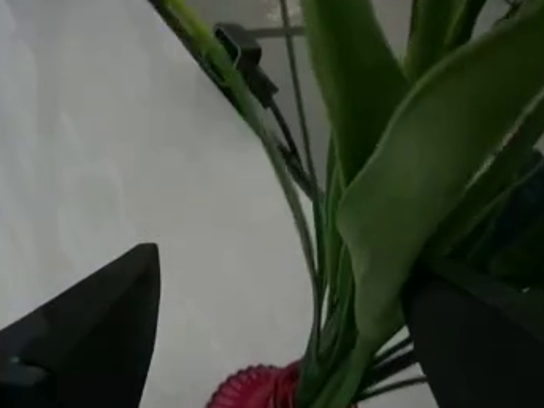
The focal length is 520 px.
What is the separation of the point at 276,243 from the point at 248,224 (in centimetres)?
2.6

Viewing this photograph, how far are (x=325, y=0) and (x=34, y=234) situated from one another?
30.4cm

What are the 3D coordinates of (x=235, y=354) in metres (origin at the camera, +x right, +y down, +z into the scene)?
(-0.024, 0.095, 0.327)

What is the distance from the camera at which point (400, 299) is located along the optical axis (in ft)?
0.35

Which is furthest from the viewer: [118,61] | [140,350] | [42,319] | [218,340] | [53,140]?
[118,61]

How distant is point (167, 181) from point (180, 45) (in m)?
0.18

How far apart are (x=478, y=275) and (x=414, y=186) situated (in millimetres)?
20

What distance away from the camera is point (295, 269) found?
388mm

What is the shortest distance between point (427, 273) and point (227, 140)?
1.190 ft

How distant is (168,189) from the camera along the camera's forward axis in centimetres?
39.1

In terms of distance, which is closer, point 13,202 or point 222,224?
point 13,202

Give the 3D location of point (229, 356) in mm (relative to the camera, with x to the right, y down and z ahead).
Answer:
(-27, 95, 325)

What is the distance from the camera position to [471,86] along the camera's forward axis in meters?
0.08

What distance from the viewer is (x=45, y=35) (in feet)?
1.48

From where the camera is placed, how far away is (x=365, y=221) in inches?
3.73

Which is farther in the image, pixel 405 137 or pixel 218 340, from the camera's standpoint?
pixel 218 340

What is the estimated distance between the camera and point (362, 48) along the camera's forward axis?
0.08 metres

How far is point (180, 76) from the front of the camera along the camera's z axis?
479 mm

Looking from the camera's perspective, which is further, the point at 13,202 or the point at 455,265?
the point at 13,202

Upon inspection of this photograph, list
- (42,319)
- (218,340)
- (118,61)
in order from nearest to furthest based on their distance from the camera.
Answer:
(42,319) < (218,340) < (118,61)

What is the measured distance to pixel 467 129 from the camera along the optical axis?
0.08 m

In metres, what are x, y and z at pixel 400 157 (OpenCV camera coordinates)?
(0.021, -0.008, 0.085)

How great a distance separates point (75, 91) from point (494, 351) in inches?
16.21
